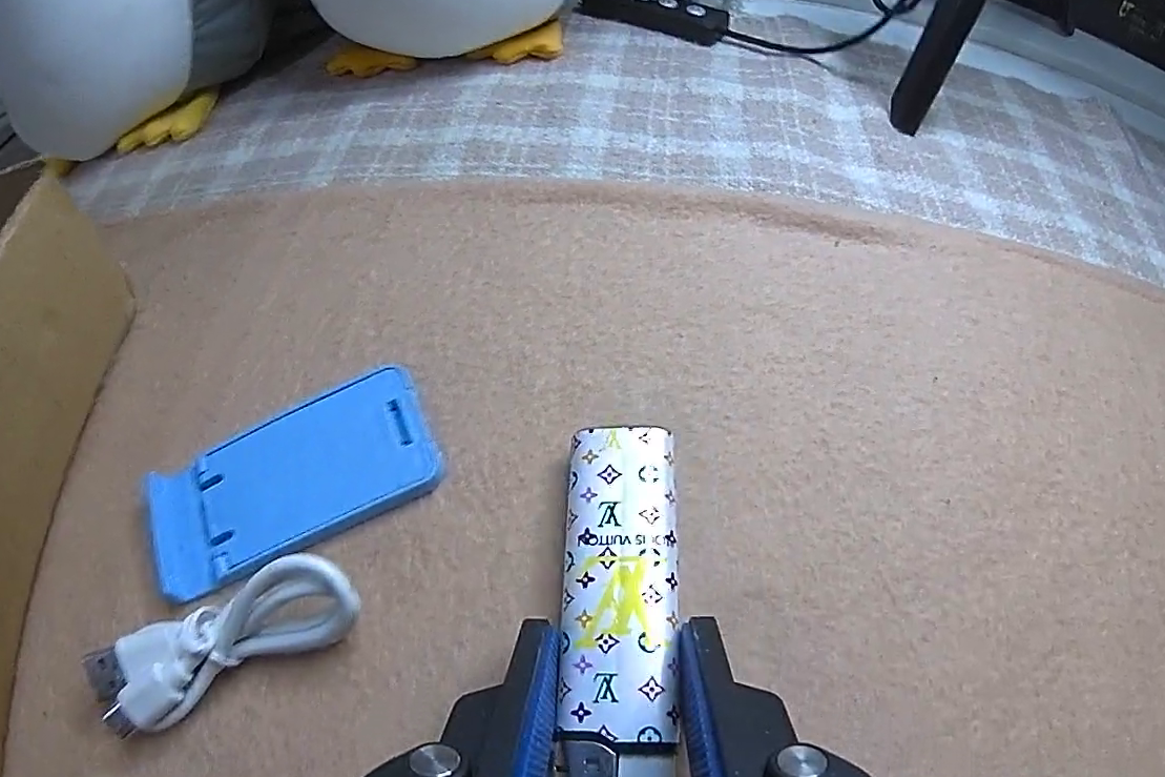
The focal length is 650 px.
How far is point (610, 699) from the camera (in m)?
0.110
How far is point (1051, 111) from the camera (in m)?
0.235
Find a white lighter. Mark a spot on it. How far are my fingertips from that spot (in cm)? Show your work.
Where the fingertips would meet: at (622, 649), depth ~ 12.9 cm
White lighter: at (616, 692), depth ~ 11.1 cm
Ahead = object depth - fingertip depth = 11.1 - 12.9 = -1.8 cm
Right of the fingertips ~ -0.1 cm
Down from the fingertips ~ 0.3 cm
Total distance = sqrt(ahead**2 + right**2 + down**2) = sqrt((-1.8)**2 + (-0.1)**2 + 0.3**2) = 1.8 cm
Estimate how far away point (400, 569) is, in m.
0.139
